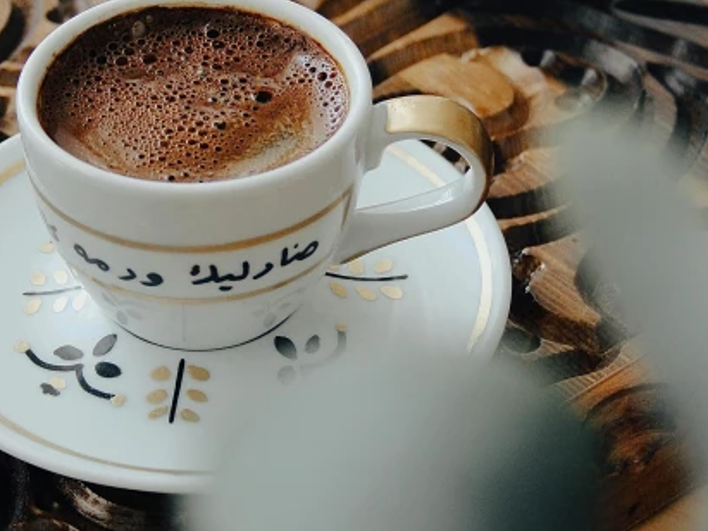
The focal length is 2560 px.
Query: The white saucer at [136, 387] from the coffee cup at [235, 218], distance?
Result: 4.8 centimeters.
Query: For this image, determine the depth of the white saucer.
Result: 50.8 centimeters.
